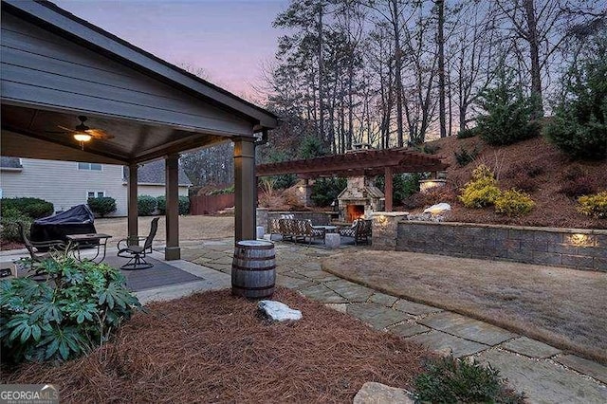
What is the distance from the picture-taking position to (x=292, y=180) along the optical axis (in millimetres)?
18531

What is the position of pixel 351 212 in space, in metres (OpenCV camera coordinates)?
(1.91, 0.44, 12.99)

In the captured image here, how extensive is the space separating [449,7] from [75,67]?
693 inches

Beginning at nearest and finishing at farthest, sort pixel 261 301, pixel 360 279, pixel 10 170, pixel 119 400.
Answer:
pixel 119 400, pixel 261 301, pixel 360 279, pixel 10 170

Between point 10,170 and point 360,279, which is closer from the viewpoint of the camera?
point 360,279

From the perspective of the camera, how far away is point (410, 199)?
11.2 m

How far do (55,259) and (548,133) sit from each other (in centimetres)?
1149

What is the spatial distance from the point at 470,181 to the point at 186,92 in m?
9.24

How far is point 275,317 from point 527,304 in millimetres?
3117

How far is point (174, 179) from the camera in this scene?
6.89 meters

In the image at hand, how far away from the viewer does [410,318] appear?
366 cm

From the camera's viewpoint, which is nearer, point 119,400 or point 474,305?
point 119,400

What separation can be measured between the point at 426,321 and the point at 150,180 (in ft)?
71.7

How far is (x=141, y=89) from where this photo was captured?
3.77 metres

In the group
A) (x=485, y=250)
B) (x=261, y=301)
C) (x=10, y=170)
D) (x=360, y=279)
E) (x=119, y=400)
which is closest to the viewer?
(x=119, y=400)

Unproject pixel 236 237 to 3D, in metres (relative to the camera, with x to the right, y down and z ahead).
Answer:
(-0.97, 0.52, 4.72)

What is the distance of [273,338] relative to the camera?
2.96 metres

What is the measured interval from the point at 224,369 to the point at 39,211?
1752 centimetres

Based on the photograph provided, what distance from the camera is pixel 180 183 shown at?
22.9 m

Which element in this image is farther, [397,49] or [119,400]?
[397,49]

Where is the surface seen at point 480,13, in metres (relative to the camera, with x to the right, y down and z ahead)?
(8.37, -8.90, 15.38)

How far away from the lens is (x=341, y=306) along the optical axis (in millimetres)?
4020

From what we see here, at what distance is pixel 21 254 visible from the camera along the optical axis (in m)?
8.10
